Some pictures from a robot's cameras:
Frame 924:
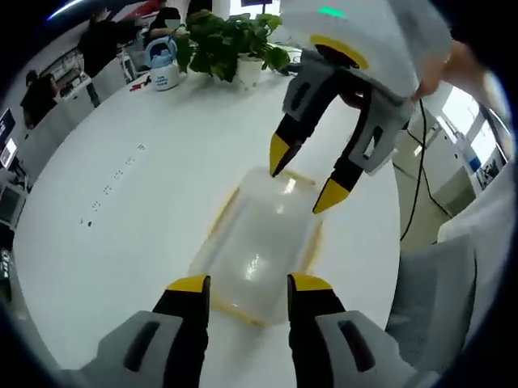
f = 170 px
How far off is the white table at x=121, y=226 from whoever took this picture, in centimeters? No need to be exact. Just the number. 23
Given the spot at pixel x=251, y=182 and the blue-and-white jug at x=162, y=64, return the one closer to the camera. spot at pixel x=251, y=182
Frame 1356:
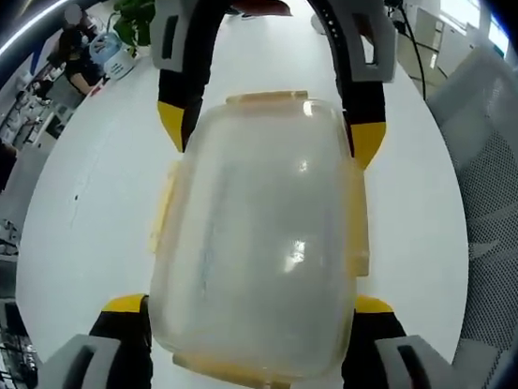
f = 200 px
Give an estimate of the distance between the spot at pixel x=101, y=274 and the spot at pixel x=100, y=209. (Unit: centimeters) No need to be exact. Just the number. 10
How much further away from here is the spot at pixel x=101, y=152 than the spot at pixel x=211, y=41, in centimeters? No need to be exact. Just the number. 20
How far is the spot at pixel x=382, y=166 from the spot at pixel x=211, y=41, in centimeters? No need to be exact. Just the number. 18
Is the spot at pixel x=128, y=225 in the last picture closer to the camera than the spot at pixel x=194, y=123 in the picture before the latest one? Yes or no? yes
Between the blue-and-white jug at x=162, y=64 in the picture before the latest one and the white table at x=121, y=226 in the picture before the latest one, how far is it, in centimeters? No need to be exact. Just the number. 54
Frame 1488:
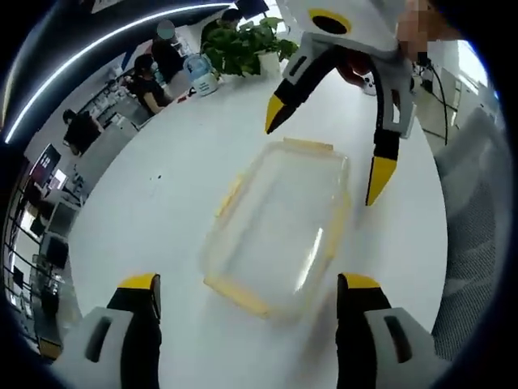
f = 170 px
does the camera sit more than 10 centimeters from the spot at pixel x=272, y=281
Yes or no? yes
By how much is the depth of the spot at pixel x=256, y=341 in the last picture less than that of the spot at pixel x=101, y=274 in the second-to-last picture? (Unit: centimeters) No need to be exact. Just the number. 4
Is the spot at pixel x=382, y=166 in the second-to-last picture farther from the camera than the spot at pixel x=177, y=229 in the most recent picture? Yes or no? no
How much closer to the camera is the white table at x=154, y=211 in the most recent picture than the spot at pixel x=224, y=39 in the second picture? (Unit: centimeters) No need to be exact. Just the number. 7
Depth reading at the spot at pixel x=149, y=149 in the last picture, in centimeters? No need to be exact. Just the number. 52
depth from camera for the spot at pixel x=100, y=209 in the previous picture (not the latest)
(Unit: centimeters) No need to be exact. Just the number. 22
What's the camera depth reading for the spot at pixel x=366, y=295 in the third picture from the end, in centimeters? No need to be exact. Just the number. 20
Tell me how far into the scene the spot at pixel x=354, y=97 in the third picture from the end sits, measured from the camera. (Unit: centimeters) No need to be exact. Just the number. 10
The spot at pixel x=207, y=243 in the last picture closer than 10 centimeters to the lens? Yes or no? no
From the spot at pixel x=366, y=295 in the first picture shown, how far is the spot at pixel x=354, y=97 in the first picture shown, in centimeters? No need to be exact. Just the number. 28
